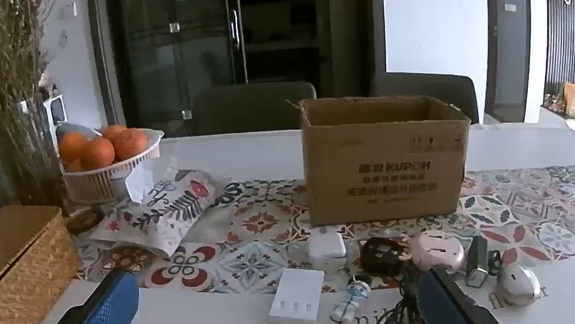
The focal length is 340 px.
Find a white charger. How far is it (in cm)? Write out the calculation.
Location: (297, 295)
Edge pixels: (275, 293), (319, 301)
Span in pixels = sqrt((319 - 275)**2 + (301 - 293)**2) = 45 px
True span ~ 4.8 cm
Distance from the camera = focal length * true span / span in pixels = 340 * 4.8 / 45 = 36.3 cm
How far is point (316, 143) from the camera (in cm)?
42.7
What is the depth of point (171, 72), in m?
1.794
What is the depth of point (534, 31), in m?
2.175
